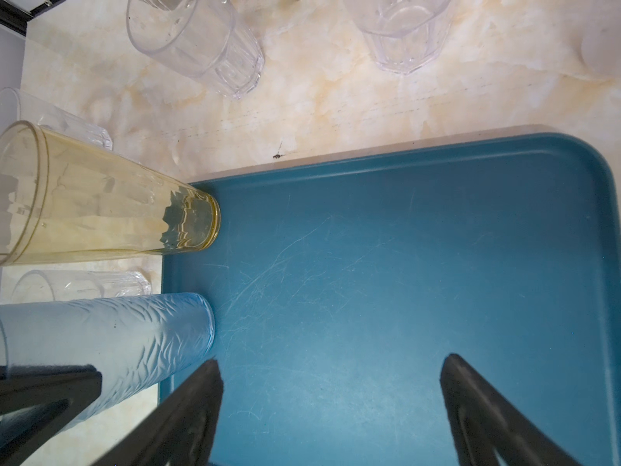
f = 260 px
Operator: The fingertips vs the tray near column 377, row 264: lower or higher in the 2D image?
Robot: Lower.
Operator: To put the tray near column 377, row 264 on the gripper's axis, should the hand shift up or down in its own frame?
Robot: Down.
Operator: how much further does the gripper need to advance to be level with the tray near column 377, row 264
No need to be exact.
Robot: About 0.12 m.
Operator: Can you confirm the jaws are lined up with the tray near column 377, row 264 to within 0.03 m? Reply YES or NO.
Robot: NO.
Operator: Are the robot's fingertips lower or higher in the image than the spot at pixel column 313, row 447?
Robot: Higher.
